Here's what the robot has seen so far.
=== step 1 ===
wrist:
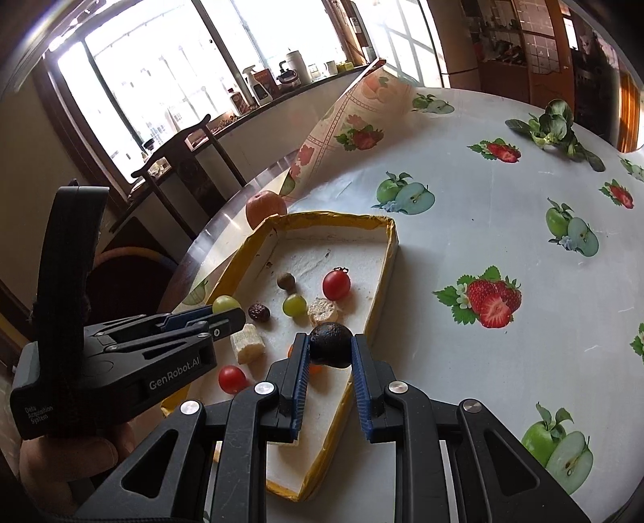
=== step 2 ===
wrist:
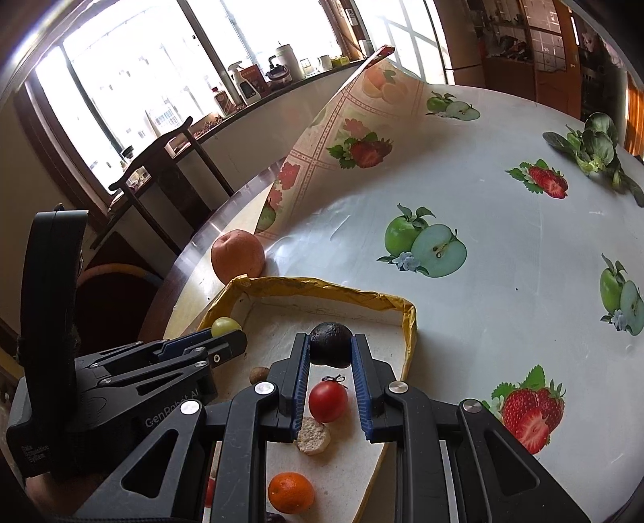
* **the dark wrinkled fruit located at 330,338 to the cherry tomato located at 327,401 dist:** 7.5 centimeters
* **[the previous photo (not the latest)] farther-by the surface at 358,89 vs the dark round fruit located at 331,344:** 28.2 centimeters
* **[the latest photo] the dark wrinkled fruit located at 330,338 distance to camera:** 12.0 centimeters
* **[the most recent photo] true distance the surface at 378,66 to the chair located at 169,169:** 92.8 centimeters
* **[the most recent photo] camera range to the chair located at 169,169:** 82.4 centimeters
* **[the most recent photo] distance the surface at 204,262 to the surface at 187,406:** 43.9 centimeters
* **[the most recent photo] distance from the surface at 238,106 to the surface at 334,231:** 113.9 centimeters
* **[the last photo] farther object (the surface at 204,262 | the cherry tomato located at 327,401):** the surface at 204,262
